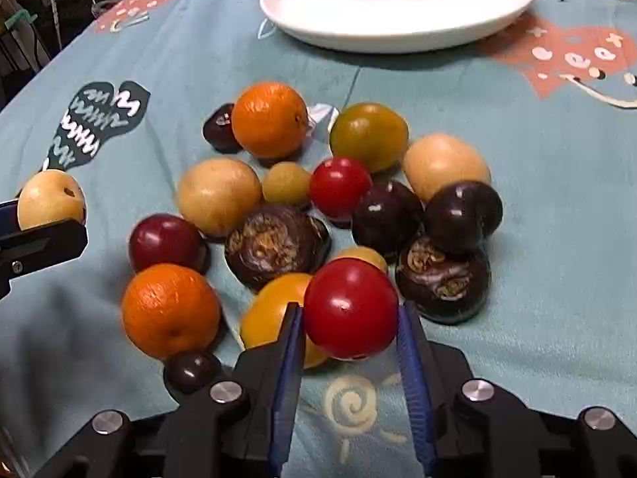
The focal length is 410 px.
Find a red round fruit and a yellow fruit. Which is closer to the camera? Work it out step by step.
Red round fruit: pixel (349, 300), depth ≈ 11.4 cm
Yellow fruit: pixel (438, 159), depth ≈ 18.3 cm
Depths: 11.4 < 18.3
Closer to the camera: red round fruit
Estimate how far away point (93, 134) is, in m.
0.30
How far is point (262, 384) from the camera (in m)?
0.08
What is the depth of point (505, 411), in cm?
6.7
